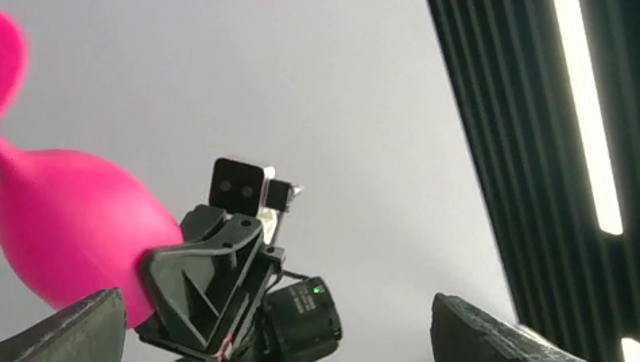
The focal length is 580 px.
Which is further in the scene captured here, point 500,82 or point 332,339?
point 500,82

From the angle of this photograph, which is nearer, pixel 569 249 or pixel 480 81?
pixel 569 249

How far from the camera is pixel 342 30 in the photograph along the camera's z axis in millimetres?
836

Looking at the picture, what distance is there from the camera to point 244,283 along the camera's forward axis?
391mm

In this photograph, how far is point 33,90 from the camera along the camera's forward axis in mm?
728

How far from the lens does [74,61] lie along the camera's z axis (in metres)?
0.738

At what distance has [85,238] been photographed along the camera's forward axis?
0.283 m

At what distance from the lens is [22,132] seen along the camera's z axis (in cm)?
73.0

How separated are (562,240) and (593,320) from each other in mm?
430

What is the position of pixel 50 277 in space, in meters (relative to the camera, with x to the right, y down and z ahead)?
(-0.137, 0.049, 0.285)

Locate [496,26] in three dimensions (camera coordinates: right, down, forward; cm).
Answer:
(82.5, -72.4, 284.7)

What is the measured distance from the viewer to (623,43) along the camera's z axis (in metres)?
2.224

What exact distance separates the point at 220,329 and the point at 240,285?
0.133 feet

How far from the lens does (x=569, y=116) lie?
2.608 metres

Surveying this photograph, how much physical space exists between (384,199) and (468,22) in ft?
7.761

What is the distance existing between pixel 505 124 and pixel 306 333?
9.076ft

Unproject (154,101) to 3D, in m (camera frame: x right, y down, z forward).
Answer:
(-0.222, -0.105, 0.774)

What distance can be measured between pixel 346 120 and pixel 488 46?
7.571 feet

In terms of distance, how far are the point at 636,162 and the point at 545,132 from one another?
1.610 ft

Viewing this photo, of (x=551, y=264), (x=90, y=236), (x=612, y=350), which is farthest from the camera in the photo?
(x=551, y=264)

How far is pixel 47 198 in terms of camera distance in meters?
0.278

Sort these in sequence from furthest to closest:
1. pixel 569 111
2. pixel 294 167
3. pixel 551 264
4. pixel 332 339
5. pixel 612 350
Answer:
pixel 551 264
pixel 612 350
pixel 569 111
pixel 294 167
pixel 332 339

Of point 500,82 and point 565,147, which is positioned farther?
point 500,82
